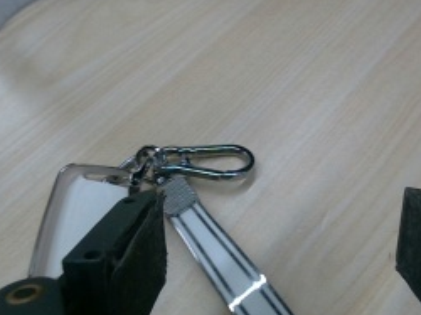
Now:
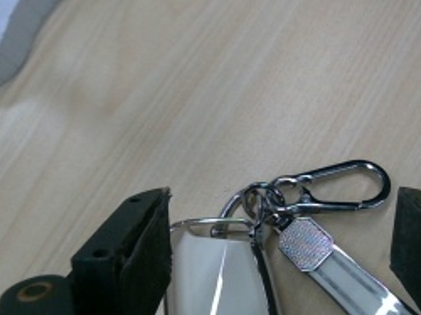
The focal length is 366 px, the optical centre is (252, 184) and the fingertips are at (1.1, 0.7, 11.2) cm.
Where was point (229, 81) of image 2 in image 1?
[154, 77]
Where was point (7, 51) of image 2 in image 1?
out of view
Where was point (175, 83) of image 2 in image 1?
[111, 71]
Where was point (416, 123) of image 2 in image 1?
[289, 127]
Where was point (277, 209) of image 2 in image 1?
[159, 167]
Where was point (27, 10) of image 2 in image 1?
out of view
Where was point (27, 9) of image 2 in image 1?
out of view
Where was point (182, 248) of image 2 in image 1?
[72, 188]
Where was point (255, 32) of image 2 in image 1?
[183, 47]
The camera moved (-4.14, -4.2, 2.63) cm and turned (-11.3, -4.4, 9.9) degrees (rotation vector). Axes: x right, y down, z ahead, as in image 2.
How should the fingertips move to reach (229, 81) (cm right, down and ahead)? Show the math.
In image 1: (154, 77)
Lens distortion: small
Corrected for the turn = (154, 77) rotated by (11.3, 4.4, -9.9) degrees = (153, 14)
Disparity in x = 153 - 229 = -76 px
Pixels from centre = 153 - 252 = -99 px
Depth = (focal length * move right - pixels from centre * move ahead) / disparity = (366 * (-4.14) - (-99) * 2.63) / (-76) = (-1515.24 - (-260.37)) / (-76) = -1254.87 / (-76) = 16.5 cm
Right of the camera = (x - centre x) * depth / focal length = (229 - 252) * 16.5 / 366 = -1.0 cm
Down from the camera = (y - centre y) * depth / focal length = (81 - 184) * 16.5 / 366 = -4.6 cm
From the fingertips = (right, down, depth) - fingertips = (-1.0, -4.6, 16.5) - (1.1, 0.7, 11.2) = (-2.1, -5.3, 5.3) cm
Between the fingers? no
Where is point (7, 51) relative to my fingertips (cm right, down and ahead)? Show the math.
In image 1: out of view, so can't triangulate
Depth by eye: about 17.5 cm
Right of the camera: about -11.9 cm
Down from the camera: about -6.5 cm
From the fingertips = (right, down, depth) - fingertips = (-11.9, -6.5, 17.5) - (1.1, 0.7, 11.2) = (-13.0, -7.2, 6.3) cm
Between the fingers? no
